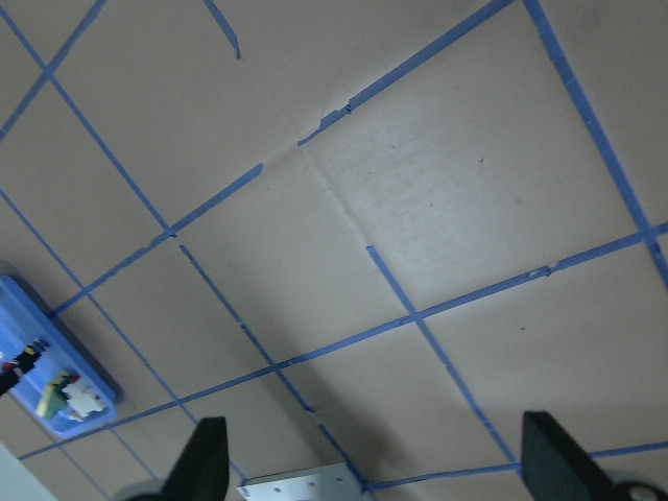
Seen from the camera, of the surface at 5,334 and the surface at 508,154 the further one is the surface at 5,334.
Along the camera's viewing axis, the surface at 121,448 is 38.4 inches out.
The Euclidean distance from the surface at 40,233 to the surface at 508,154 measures 26.8 inches.
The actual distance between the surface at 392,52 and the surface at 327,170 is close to 5.4 inches.
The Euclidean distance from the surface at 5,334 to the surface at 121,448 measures 12.4 inches.
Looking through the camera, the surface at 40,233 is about 29.2 inches away.
